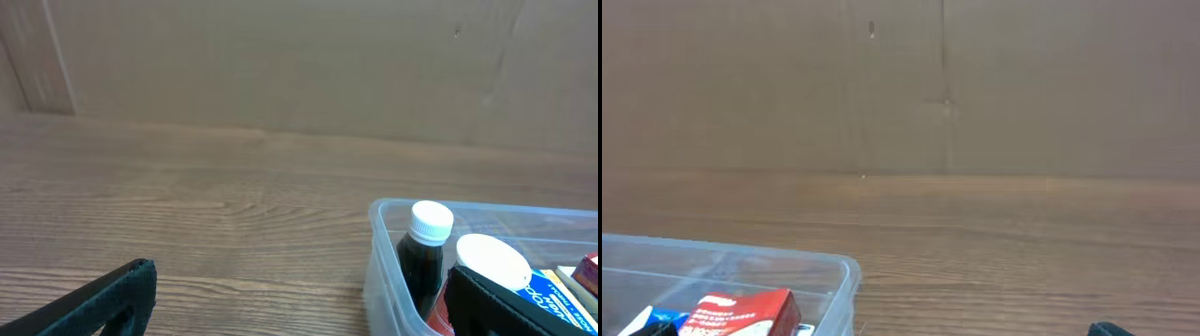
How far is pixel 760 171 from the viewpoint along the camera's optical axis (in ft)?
2.382

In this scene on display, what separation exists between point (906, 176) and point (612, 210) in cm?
46.2

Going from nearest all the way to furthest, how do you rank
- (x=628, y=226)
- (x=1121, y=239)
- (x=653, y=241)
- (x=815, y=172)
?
(x=653, y=241) < (x=1121, y=239) < (x=628, y=226) < (x=815, y=172)

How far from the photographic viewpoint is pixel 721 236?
0.525 metres

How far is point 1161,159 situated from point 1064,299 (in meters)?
0.313

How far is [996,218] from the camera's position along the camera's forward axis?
20.47 inches

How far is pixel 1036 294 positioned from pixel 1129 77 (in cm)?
32.5

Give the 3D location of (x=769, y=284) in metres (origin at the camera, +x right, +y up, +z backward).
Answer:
(-0.099, -0.087, -0.307)

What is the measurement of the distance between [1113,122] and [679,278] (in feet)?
1.772

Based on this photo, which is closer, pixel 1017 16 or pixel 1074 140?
pixel 1017 16

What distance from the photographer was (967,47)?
57.8 cm

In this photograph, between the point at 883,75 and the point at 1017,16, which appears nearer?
the point at 1017,16

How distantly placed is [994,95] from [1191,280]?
316 mm

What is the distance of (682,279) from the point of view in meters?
0.330

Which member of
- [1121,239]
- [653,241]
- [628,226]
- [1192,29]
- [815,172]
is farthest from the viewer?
[815,172]

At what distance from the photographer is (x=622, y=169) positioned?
79.4 centimetres

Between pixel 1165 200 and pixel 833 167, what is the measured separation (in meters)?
0.464

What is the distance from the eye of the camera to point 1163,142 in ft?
1.870

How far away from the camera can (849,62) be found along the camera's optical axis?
2.027 ft

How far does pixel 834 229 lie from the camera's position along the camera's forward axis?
1.713 feet

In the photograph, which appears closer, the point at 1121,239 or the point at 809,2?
the point at 1121,239

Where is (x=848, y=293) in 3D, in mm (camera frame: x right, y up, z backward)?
(-32, -77, -252)

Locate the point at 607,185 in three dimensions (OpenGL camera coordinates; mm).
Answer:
(-532, -31, -729)
